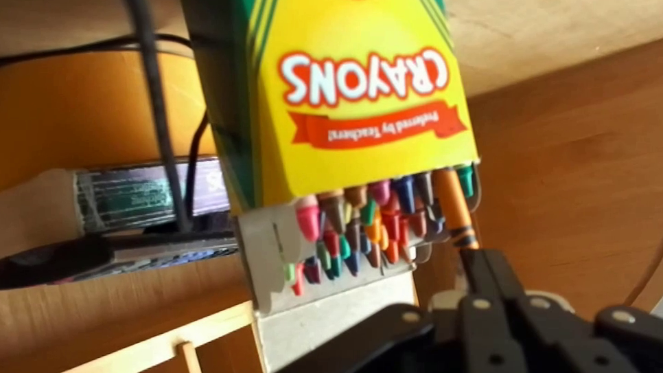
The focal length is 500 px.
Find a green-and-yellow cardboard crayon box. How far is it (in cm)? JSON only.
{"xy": [326, 60], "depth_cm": 14.6}
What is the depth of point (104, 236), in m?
0.182
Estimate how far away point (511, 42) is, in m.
0.359
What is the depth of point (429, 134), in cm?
16.3
